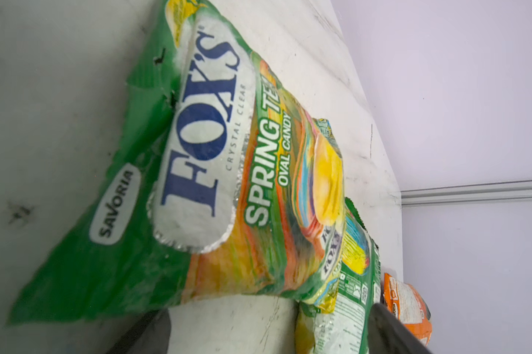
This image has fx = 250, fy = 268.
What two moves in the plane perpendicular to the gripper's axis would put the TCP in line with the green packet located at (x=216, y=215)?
1.8 cm left, 3.6 cm up
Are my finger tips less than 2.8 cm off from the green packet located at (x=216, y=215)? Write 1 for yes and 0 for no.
0
